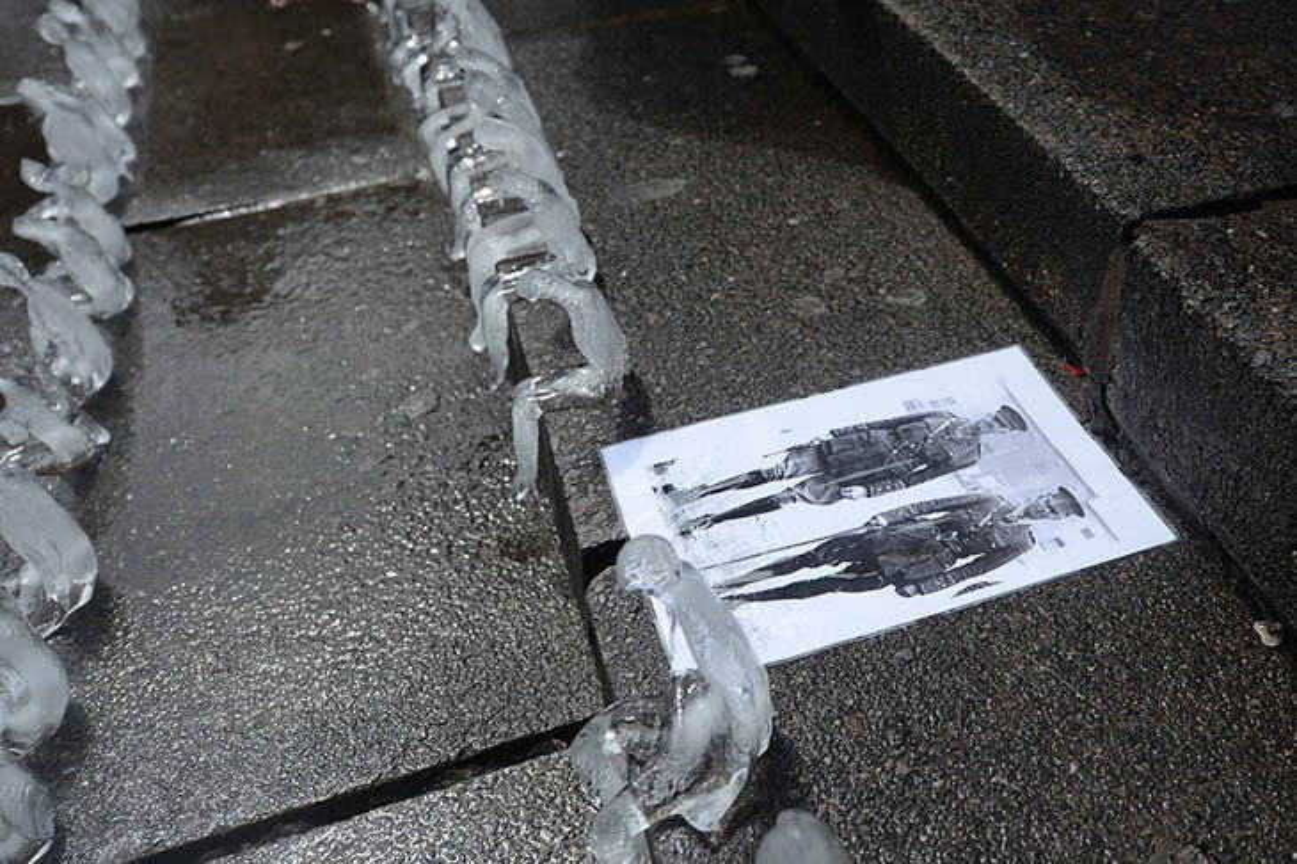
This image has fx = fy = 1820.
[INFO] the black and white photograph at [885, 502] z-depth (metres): 1.059
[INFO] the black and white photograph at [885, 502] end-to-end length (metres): 0.290
